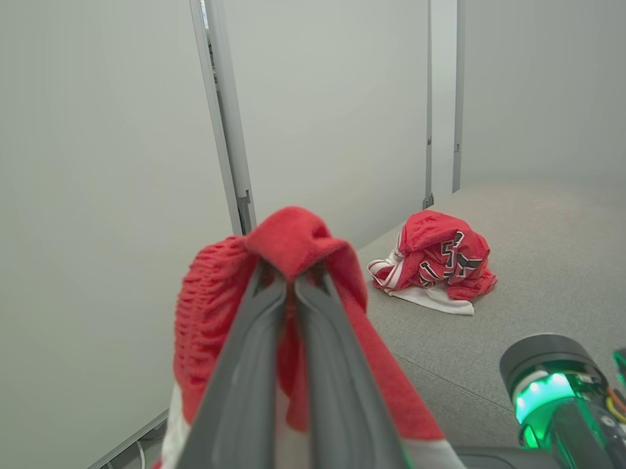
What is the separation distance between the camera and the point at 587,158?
40.76 inches

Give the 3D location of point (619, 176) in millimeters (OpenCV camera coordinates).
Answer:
(961, -183, 991)

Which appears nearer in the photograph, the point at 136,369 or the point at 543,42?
the point at 136,369

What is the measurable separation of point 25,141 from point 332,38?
0.780 m

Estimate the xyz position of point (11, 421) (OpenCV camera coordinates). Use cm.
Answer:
(-49.7, 31.0, 48.5)

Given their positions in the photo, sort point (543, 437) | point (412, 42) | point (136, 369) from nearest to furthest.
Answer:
1. point (543, 437)
2. point (136, 369)
3. point (412, 42)

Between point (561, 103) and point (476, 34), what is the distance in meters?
0.379

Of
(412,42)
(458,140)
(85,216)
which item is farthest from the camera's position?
(458,140)

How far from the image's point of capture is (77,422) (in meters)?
0.565

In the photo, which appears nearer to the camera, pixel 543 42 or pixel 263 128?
pixel 263 128

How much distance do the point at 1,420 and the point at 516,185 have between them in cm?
132.5

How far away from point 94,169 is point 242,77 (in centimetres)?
37.5

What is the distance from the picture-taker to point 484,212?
826 mm

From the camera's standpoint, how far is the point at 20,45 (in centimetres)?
41.8

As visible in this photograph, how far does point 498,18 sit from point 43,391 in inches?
62.27

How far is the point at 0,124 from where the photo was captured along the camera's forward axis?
1.376 feet

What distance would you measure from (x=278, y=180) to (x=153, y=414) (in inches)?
24.50

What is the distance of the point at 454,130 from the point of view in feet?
4.331

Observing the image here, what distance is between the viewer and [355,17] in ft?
3.072

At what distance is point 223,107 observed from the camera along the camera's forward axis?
694 mm

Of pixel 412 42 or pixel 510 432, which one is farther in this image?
pixel 412 42

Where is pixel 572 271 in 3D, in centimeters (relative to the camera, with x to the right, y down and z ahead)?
(42.7, 6.1, 53.1)

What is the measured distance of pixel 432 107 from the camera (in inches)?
53.67
